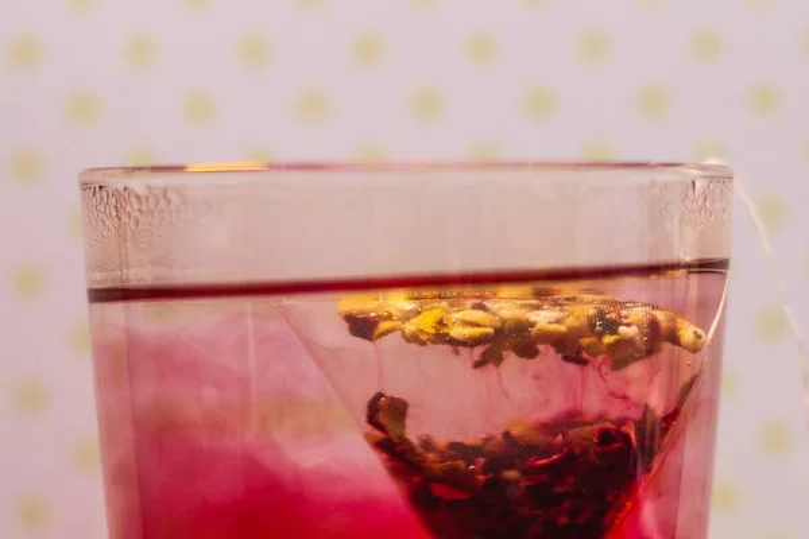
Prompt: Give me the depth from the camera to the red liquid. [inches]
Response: Maybe 6.2 inches.

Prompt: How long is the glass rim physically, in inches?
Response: About 2.9 inches, I think.

